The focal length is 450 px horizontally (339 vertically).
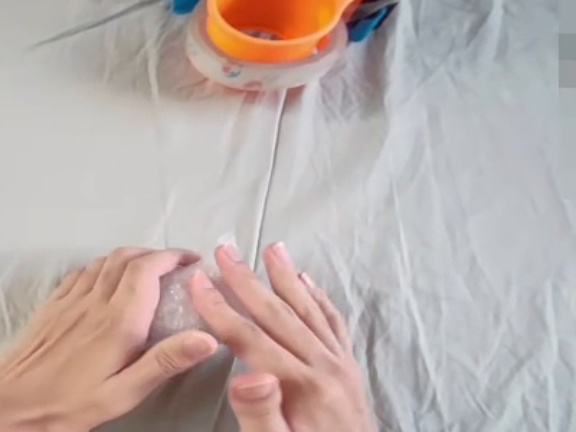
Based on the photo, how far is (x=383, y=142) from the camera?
0.390 meters

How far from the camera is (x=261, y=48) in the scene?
334mm

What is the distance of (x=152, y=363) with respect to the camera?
189 mm

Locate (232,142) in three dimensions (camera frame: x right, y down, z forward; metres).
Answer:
(-0.039, -0.065, 0.346)

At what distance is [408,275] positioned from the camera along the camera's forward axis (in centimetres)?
35.3

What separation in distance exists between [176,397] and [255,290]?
104 mm

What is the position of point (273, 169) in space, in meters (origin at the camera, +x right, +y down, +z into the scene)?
(-0.012, -0.040, 0.350)

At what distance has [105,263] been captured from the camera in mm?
232

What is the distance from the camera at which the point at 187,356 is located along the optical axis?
0.632 ft

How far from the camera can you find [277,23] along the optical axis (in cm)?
38.9

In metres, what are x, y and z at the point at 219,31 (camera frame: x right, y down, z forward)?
(-0.046, -0.146, 0.326)

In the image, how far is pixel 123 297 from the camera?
209 millimetres

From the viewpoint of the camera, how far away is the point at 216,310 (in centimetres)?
21.9
